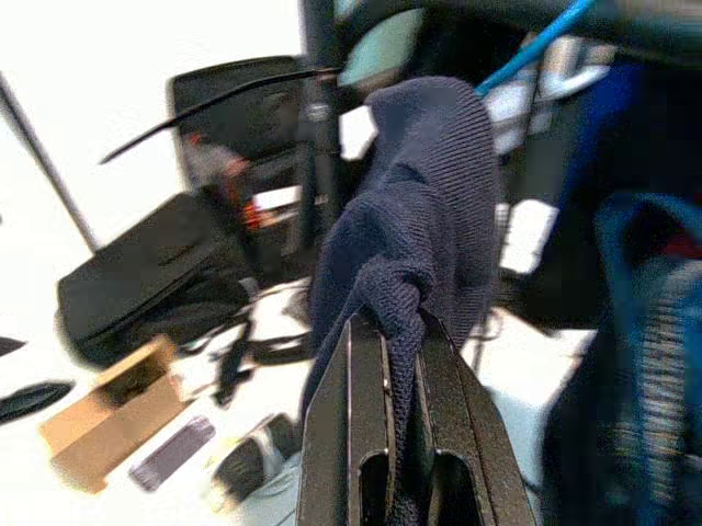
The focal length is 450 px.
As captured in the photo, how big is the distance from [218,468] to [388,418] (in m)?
0.98

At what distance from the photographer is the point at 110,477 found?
939 millimetres

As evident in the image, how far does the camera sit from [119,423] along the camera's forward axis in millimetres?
879

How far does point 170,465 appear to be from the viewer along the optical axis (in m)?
0.91

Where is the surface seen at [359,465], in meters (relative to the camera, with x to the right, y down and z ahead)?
(0.001, 0.029, 0.061)

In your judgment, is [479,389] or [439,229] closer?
[479,389]

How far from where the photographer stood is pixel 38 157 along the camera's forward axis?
1.04 meters

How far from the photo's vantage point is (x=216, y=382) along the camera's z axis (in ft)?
3.42

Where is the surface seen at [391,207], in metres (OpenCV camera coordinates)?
(0.009, -0.011, 0.098)

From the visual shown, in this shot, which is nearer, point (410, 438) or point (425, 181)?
point (410, 438)

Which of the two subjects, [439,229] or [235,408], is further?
[235,408]

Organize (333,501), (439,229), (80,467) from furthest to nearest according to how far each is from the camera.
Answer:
(80,467), (439,229), (333,501)

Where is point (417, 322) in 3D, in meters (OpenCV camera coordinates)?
(0.012, 0.012, 0.080)

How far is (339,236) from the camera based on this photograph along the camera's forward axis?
12.2cm

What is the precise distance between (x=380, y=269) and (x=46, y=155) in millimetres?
1243

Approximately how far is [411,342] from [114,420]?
96.9 centimetres

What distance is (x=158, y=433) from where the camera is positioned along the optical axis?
0.96m

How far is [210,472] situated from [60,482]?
1.056 feet

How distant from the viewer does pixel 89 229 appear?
1222 millimetres

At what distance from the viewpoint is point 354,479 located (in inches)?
2.37

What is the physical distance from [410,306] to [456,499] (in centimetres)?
3.1

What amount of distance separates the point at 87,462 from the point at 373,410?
3.316 feet

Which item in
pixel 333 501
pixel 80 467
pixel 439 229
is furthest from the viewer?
pixel 80 467
